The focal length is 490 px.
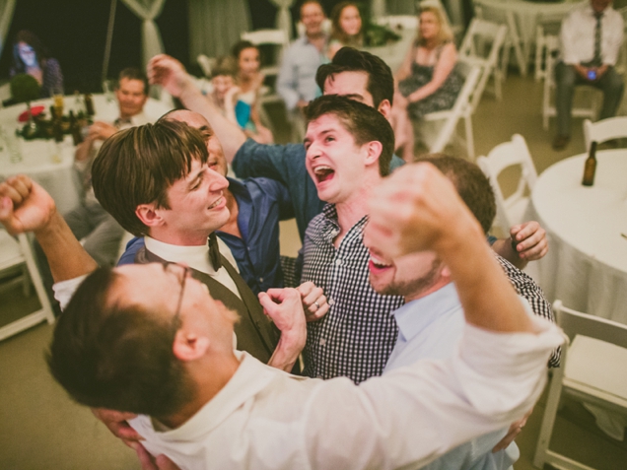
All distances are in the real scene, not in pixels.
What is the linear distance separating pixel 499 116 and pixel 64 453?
5482mm

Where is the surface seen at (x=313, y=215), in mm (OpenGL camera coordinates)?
(-1, 74, -1837)

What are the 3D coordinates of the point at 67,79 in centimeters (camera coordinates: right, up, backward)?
(-318, 202, -643)

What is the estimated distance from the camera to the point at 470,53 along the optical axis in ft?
20.8

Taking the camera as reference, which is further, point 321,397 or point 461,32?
point 461,32

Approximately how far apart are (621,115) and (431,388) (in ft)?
20.5

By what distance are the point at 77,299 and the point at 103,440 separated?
2068 millimetres

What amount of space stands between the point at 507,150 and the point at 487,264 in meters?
2.72

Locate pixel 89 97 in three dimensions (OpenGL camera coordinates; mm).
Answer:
(-1886, 1162, -4171)

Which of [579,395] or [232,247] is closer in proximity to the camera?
[232,247]

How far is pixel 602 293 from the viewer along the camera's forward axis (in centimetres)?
211

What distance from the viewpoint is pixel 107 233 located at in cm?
300

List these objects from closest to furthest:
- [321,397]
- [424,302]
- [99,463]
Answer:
[321,397] < [424,302] < [99,463]

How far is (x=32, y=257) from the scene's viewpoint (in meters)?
3.10

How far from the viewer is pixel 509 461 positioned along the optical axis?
1.17 metres

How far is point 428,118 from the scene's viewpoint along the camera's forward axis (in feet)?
14.3

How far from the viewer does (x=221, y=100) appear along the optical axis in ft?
13.0

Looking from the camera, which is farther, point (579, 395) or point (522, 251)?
point (579, 395)

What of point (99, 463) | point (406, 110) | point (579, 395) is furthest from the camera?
point (406, 110)

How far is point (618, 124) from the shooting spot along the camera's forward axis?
3.42 metres

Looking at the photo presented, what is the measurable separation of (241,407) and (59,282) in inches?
24.6

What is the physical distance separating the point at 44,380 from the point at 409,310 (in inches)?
104

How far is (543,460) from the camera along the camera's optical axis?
6.89 ft
